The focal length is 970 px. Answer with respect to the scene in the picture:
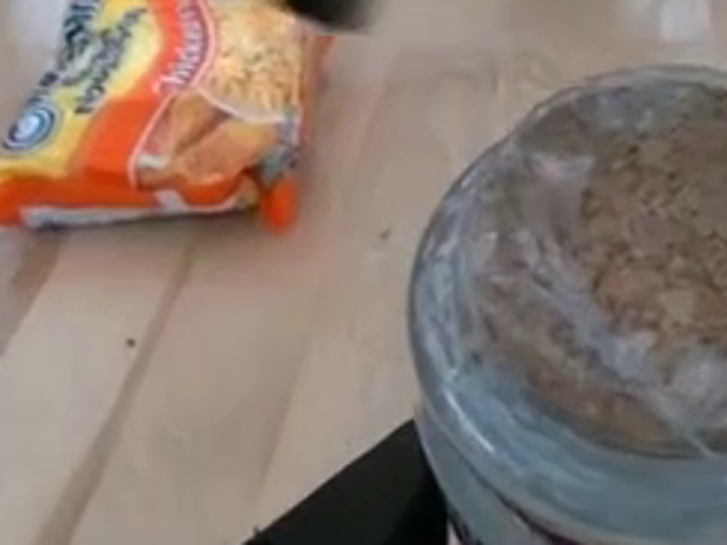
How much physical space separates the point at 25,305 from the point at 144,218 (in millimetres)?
48

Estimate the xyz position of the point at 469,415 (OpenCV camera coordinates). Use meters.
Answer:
(0.007, 0.010, 0.065)

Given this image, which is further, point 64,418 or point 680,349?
point 64,418

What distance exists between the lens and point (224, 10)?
385mm

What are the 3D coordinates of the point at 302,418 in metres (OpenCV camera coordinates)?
(-0.016, 0.042, 0.283)

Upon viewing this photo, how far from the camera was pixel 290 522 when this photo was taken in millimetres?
79

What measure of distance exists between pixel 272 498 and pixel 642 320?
0.215m

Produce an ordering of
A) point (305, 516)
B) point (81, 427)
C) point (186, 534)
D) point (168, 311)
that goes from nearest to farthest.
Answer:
point (305, 516) → point (186, 534) → point (81, 427) → point (168, 311)

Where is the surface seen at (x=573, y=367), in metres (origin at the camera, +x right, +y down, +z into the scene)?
(0.014, 0.006, 0.061)

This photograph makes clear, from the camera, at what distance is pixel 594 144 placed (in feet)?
0.225

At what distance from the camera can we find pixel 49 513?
27.3 cm

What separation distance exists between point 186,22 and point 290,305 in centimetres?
12.9

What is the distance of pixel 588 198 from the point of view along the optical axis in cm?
6.6

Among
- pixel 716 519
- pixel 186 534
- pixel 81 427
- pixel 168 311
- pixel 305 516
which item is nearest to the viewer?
pixel 716 519

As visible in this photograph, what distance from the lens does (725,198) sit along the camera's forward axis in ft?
0.211

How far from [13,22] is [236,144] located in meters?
0.200

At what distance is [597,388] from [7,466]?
10.11 inches

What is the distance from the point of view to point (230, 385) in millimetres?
297

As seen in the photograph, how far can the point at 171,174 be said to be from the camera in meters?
0.333

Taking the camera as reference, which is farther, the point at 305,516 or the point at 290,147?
the point at 290,147

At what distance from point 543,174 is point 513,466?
2.1 cm

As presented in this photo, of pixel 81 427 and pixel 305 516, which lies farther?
pixel 81 427

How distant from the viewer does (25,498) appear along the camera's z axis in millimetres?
277
